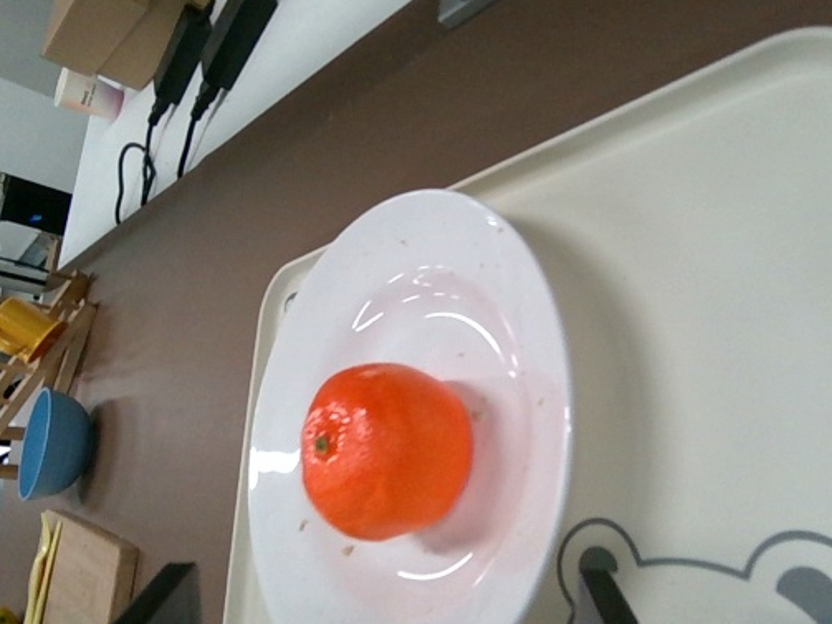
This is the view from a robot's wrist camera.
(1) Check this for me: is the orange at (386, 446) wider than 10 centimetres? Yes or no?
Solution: No
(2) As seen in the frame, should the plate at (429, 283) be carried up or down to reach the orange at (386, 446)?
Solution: Down
